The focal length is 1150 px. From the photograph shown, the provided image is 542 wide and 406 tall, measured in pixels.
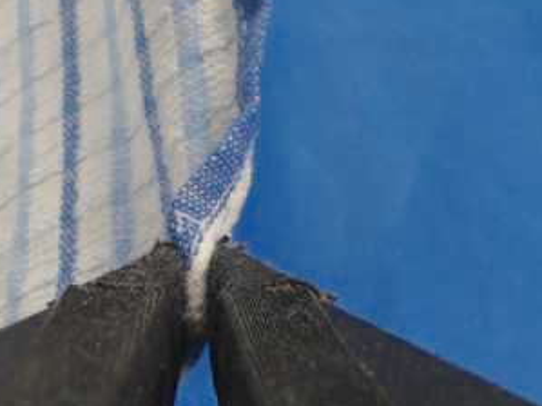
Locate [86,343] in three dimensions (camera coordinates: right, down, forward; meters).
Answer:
(-0.019, 0.014, 0.115)

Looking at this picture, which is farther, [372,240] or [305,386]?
[372,240]

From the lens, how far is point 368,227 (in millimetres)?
261

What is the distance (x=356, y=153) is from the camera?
26.8cm

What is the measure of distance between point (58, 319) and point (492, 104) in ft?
0.579

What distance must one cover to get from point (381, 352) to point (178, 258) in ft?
0.151

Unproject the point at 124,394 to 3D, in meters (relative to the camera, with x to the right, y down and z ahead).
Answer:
(-0.014, 0.018, 0.106)

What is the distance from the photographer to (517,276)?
261mm

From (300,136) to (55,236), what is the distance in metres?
0.063

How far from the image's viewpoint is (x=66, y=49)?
0.829 ft

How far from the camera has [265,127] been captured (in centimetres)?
26.7

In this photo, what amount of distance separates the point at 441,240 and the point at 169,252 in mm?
120

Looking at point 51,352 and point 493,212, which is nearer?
point 51,352

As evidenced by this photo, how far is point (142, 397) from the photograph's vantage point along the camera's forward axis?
0.391ft

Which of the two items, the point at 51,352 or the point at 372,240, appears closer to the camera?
the point at 51,352

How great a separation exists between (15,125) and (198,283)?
0.393ft

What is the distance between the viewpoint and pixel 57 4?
25.8 centimetres

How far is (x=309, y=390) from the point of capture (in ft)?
0.336

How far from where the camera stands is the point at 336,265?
0.256 metres

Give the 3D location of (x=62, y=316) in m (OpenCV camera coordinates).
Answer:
(-0.023, 0.013, 0.127)

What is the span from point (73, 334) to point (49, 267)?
0.123 meters
